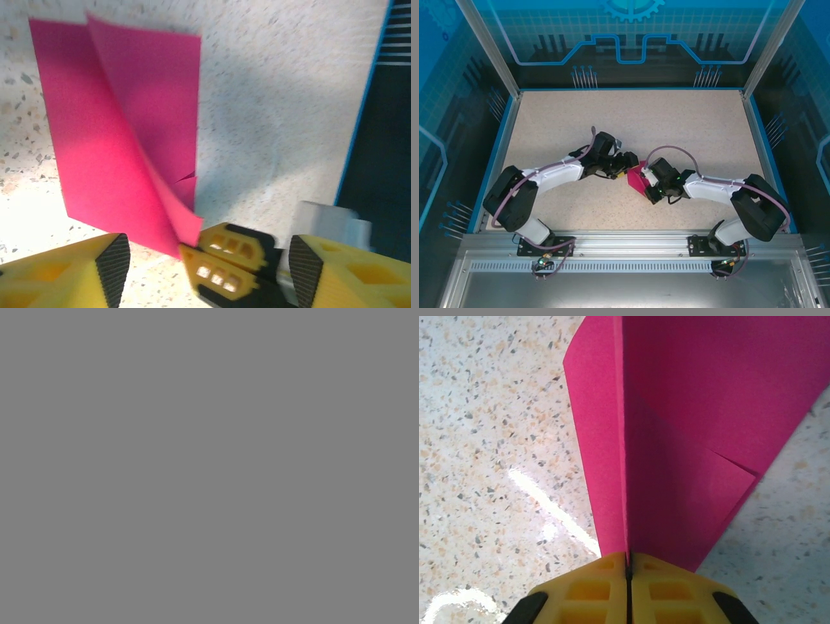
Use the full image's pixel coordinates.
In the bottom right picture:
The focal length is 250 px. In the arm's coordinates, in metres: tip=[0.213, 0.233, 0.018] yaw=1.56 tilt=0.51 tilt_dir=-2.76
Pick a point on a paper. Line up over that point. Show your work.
Paper: at (695, 412)
Spot straight below the gripper: (634, 557)
Error right in the picture ≈ 0.024 m
Error up in the picture ≈ 0.057 m
Picture right, in the arm's axes = (cos(yaw), sin(yaw)) = (cos(1.56), sin(1.56)) = (0.011, 1.000)
Picture up, in the arm's axes = (-sin(yaw), cos(yaw)) = (-1.000, 0.011)
Move = error right · picture right + error up · picture up = 0.024 · (0.011, 1.000) + 0.057 · (-1.000, 0.011) = (-0.057, 0.025) m
Goal = tip + move = (0.213, 0.233) + (-0.057, 0.025) = (0.156, 0.258) m
Distance to move = √((-0.057)² + 0.025²) = 0.062 m
Lined up before moving (within 0.02 m)? 0.062 ≥ 0.02, so no
